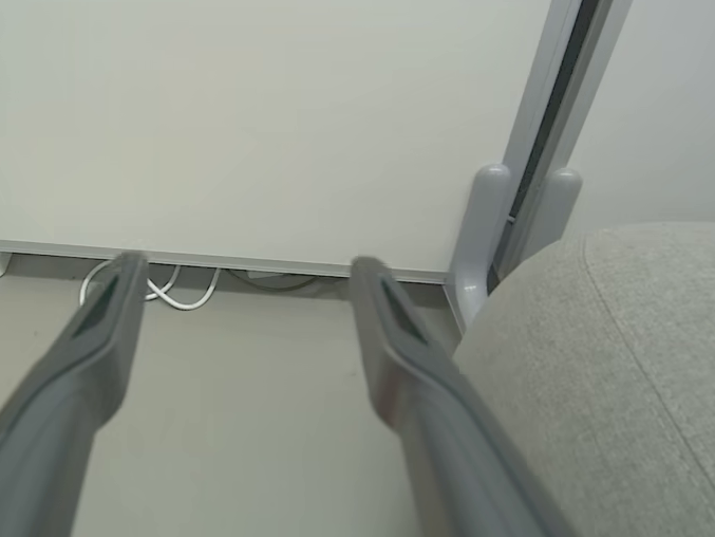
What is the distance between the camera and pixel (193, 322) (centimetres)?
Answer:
70cm.
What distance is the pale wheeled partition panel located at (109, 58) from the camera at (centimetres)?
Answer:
52cm.
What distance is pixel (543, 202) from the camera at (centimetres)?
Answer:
67cm.
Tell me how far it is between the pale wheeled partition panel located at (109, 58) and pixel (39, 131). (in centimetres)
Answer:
14cm.
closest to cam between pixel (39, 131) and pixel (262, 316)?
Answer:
Pixel (39, 131).
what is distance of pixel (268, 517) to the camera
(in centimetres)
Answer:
51cm.
